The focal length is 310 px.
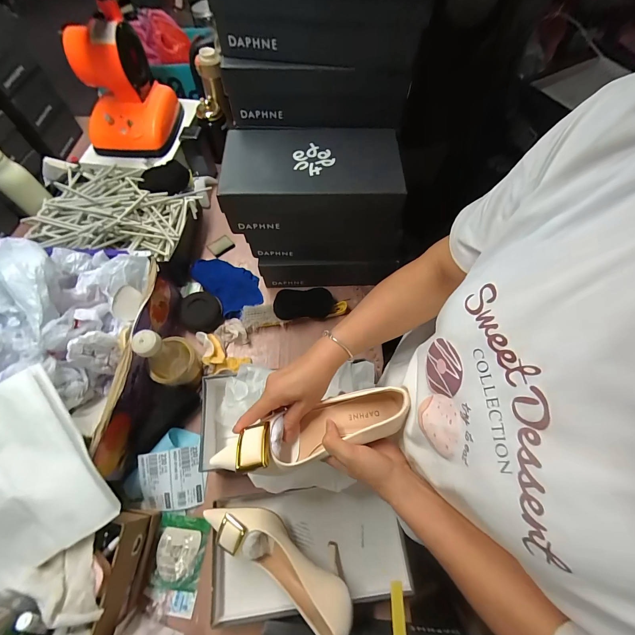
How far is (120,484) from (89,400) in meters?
0.15

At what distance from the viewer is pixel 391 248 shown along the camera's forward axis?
1.966ft

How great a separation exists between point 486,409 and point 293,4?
51.6cm

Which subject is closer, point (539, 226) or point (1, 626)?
point (539, 226)

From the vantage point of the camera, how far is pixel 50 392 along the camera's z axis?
1.379ft

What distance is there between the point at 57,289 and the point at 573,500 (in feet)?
2.23

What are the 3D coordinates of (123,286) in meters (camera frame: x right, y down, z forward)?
(-0.356, -0.056, 0.560)

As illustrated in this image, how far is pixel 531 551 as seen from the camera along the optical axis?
20.3cm

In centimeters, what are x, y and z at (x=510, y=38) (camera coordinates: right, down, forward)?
(50.9, -73.8, 81.6)

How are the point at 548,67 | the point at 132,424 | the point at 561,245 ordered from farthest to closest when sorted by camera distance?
the point at 548,67, the point at 132,424, the point at 561,245

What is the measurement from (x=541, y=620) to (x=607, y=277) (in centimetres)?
27.7

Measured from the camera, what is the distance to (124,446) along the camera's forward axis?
1.678 feet

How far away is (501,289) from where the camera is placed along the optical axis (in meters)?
0.24

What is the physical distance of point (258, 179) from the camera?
0.49 m

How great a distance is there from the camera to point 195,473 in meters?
0.54

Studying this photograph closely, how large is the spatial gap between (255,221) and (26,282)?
1.164 feet

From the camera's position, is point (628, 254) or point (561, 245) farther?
point (561, 245)

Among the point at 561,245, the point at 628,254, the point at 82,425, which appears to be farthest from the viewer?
the point at 82,425

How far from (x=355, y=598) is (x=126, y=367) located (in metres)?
0.51

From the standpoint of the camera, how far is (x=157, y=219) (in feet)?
2.23

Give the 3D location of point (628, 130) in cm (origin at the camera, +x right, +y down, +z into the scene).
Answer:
(18.4, -11.1, 18.4)

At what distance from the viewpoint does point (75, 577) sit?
39.8 cm

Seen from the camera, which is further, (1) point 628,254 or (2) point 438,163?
(2) point 438,163
